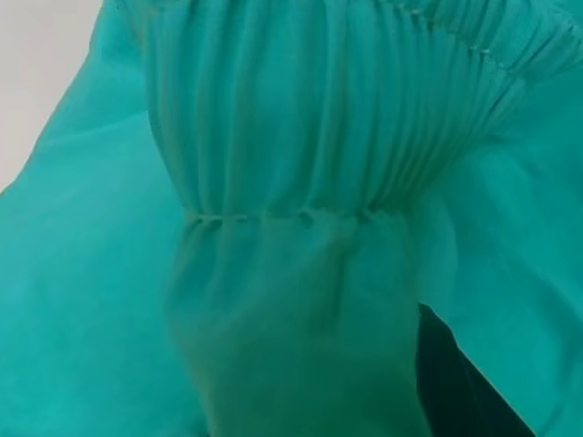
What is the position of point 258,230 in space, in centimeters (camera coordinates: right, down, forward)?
(-0.4, 0.1, 6.6)

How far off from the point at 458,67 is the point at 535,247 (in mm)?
45

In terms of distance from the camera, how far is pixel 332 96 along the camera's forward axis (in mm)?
66

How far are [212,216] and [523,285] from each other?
0.222 ft

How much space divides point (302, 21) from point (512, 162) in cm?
6.5

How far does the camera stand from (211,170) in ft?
0.221

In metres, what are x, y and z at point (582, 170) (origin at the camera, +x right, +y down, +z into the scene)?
(0.055, -0.009, 0.114)

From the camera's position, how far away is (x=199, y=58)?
0.215 ft

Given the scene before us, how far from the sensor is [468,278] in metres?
0.110

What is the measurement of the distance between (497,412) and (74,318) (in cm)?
10.1

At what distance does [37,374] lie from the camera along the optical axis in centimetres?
13.8

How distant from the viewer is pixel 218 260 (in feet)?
0.211

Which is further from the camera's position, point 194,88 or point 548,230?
point 548,230

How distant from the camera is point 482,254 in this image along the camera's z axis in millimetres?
111

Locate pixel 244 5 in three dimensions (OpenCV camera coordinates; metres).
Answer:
(-0.005, -0.023, 0.065)

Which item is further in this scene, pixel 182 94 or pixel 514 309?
pixel 514 309

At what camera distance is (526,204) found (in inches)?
4.46

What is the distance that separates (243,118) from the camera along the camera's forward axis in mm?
66

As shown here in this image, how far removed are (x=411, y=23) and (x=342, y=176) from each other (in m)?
0.020

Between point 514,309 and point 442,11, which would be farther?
point 514,309
